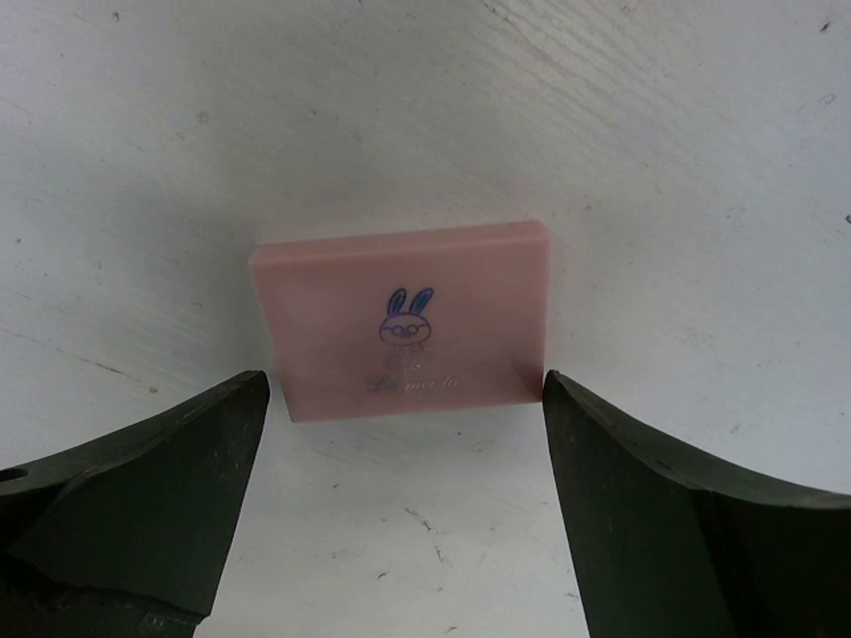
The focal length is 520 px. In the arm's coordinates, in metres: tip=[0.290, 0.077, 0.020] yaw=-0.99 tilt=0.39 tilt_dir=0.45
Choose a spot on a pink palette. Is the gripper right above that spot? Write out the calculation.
Pink palette: at (408, 322)
Spot straight below the gripper: (403, 384)
Offset right in the image ≈ 0.002 m
Offset up in the image ≈ 0.021 m
Image right, in the arm's axes = (cos(yaw), sin(yaw)) = (cos(-0.99), sin(-0.99)) = (0.549, -0.836)
Image up, in the arm's axes = (-sin(yaw), cos(yaw)) = (0.836, 0.549)
Move = offset right × image right + offset up × image up = 0.002 × (0.549, -0.836) + 0.021 × (0.836, 0.549) = (0.019, 0.010) m
New position = tip + move = (0.290, 0.077) + (0.019, 0.010) = (0.309, 0.087) m
Length of the move = √(0.019² + 0.010²) = 0.021 m
Lined up (within 0.02 m)? 0.021 ≥ 0.02, so no
